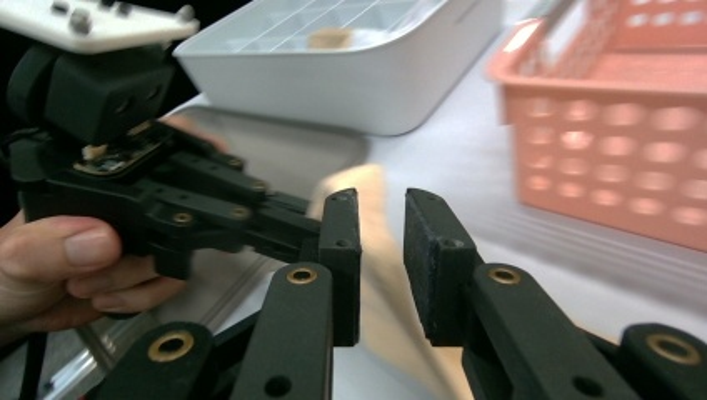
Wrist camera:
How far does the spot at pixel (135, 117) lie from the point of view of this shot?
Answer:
16.9 centimetres
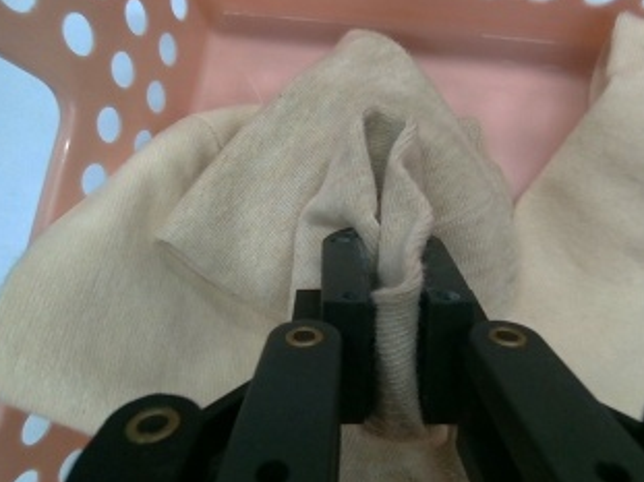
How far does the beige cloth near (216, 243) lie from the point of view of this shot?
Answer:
9.3 centimetres
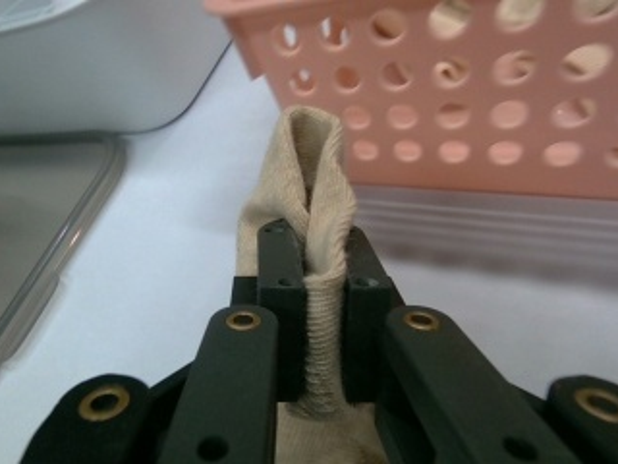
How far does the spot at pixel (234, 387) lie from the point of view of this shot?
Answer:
5.7 centimetres
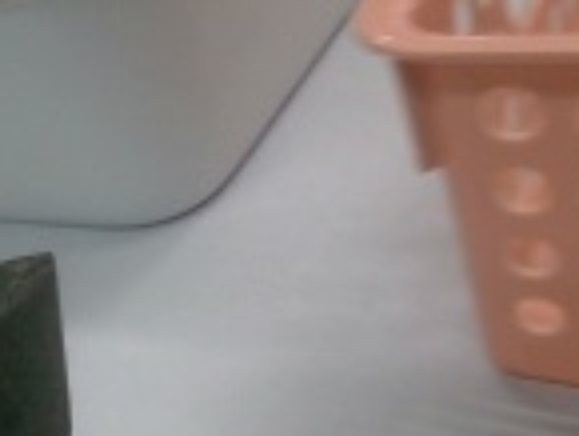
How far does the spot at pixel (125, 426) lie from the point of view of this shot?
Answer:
19.9 centimetres
